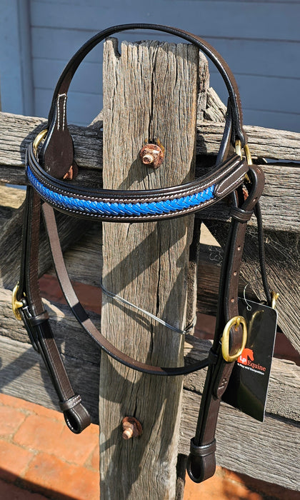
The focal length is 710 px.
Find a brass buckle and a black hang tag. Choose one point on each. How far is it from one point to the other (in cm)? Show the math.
Brass buckle: at (226, 338), depth ≈ 76.7 cm
Black hang tag: at (253, 361), depth ≈ 82.2 cm
Offset in the image plane ≈ 5.0 cm
Depth offset = 82.2 − 76.7 = 5.5 cm
Straight-line distance = √(offset in the image plane² + depth offset²) = √(5.0² + 5.5²) = 7.4 cm
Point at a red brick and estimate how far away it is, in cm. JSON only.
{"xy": [39, 433], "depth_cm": 163.0}
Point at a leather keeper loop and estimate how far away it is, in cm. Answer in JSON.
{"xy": [201, 461], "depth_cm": 81.8}
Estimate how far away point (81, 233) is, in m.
0.978
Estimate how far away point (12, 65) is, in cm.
209.3
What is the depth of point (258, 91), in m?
1.878
